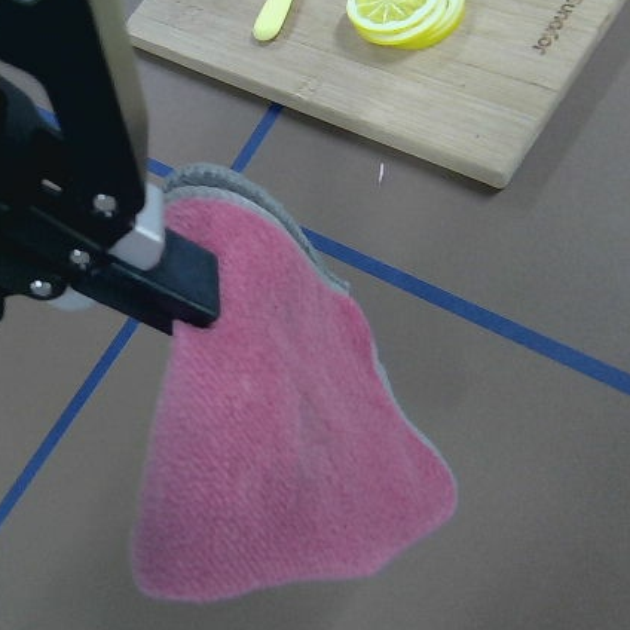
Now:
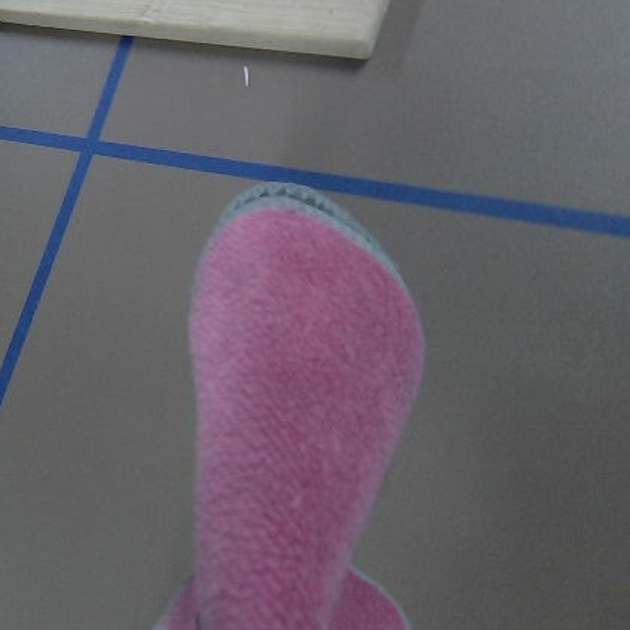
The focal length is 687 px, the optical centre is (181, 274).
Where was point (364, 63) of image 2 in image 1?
[498, 192]
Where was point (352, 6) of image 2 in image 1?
[500, 137]
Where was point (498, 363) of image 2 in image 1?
[554, 512]
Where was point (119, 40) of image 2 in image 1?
[269, 106]
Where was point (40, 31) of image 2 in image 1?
[198, 77]
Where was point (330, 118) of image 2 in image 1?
[451, 234]
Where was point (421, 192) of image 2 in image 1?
[521, 330]
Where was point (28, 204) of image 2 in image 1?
hidden
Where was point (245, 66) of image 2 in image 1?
[383, 162]
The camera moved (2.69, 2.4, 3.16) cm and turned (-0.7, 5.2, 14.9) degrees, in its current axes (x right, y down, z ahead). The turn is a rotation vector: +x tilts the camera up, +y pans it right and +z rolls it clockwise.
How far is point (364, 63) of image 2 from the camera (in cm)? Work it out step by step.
Same point in image 1: (498, 192)
Lens distortion: small
Corrected for the turn = (498, 192) rotated by (0.7, -5.2, -14.9) degrees = (395, 118)
Shift in y = 118 − 63 = 55 px
Pixels from centre = 118 − 274 = -156 px
Depth = (focal length × move down − pixels from centre × move ahead) ÷ shift = (687 × 2.4 − (-156) × 3.16) ÷ 55 = (1648.8 − (-492.96)) ÷ 55 = 2141.76 ÷ 55 = 38.9 cm
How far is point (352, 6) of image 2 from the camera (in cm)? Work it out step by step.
Same point in image 1: (500, 137)
Lens distortion: small
Corrected for the turn = (500, 137) rotated by (0.7, -5.2, -14.9) degrees = (384, 66)
Shift in y = 66 − 6 = 60 px
Pixels from centre = 66 − 274 = -208 px
Depth = (focal length × move down − pixels from centre × move ahead) ÷ shift = (687 × 2.4 − (-208) × 3.16) ÷ 60 = (1648.8 − (-657.28)) ÷ 60 = 2306.08 ÷ 60 = 38.4 cm
